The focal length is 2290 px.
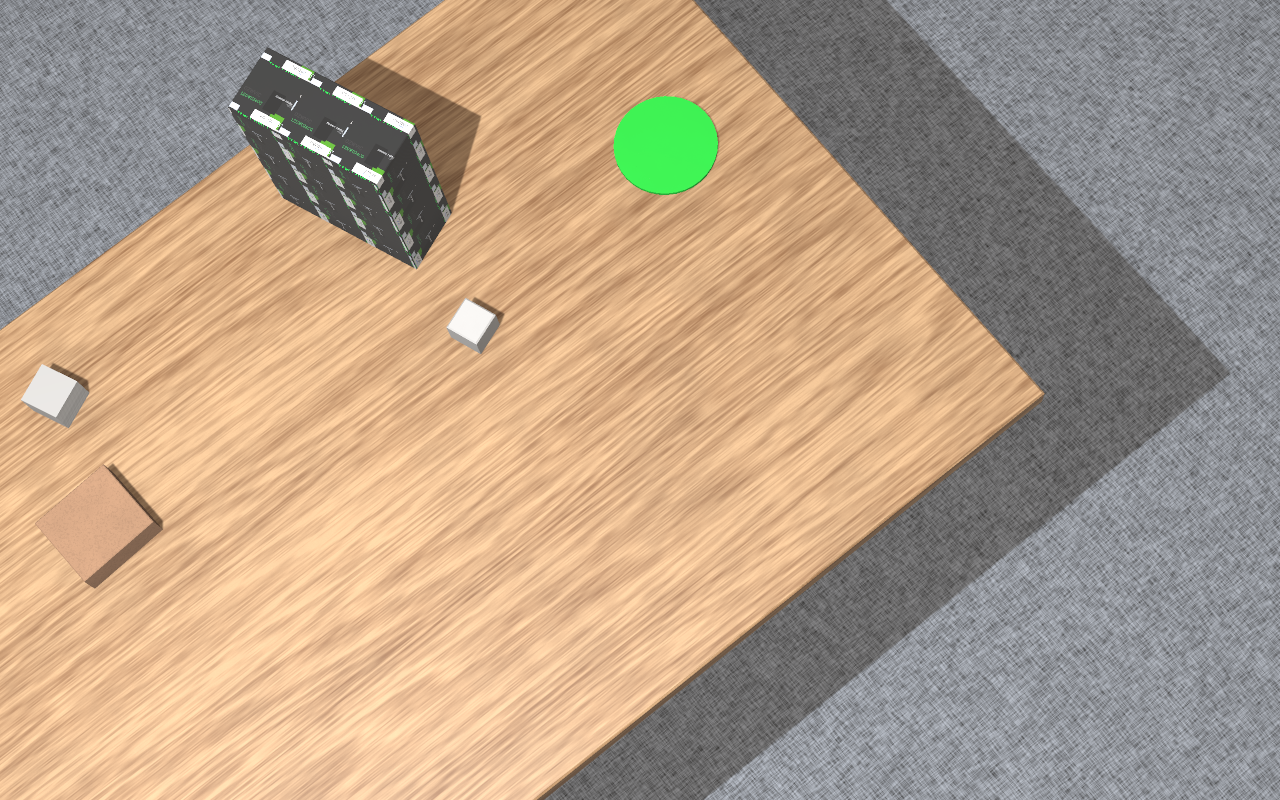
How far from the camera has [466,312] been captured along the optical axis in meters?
2.048

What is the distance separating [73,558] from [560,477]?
43.4 centimetres

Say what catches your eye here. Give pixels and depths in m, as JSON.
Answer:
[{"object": "block", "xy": [55, 396], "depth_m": 2.047}, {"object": "box", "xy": [342, 157], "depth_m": 1.901}]

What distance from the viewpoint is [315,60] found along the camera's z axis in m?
3.181

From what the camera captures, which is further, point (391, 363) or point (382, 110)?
point (391, 363)

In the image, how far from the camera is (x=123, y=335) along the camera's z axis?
2.099 m

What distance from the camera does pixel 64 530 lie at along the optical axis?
6.617 ft

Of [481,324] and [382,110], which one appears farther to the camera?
[481,324]

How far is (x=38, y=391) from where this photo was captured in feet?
6.724

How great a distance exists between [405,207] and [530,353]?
18.3 centimetres

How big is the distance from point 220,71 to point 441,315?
1234mm

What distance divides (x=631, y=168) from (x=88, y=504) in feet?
1.887

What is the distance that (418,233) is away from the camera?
80.75 inches

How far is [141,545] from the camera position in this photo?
2036 millimetres

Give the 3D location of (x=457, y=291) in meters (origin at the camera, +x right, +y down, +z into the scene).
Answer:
(-0.167, -0.099, 2.089)

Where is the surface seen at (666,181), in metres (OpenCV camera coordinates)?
(0.024, -0.201, 2.100)

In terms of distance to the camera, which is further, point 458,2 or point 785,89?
point 785,89

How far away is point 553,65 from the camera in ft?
7.033
